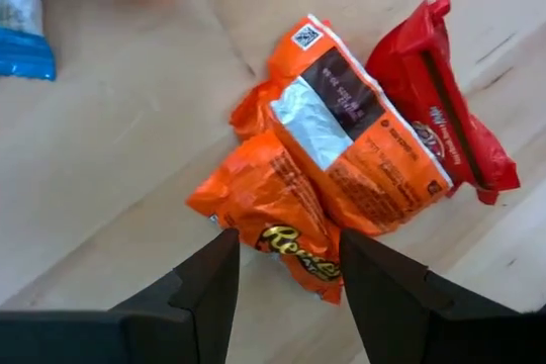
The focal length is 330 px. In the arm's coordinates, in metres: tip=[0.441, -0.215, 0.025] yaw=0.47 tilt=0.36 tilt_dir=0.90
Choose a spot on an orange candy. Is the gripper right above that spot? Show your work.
Orange candy: at (299, 265)
Where the gripper would land: (290, 242)
Gap right in the image ~ 0.005 m
Gap up in the image ~ -0.010 m
Image right, in the arm's axes = (cos(yaw), sin(yaw)) = (cos(0.47), sin(0.47)) = (0.892, 0.453)
Image up, in the arm's axes = (-sin(yaw), cos(yaw)) = (-0.453, 0.892)
Move = gap right * image right + gap up * image up = 0.005 * (0.892, 0.453) + (-0.010) * (-0.453, 0.892) = (0.009, -0.007) m
Target = tip + move = (0.441, -0.215) + (0.009, -0.007) = (0.450, -0.222) m
Distance to move = sqrt(0.009**2 + (-0.007)**2) = 0.011 m
Lined up (within 0.02 m)? 0.011 < 0.02, so yes
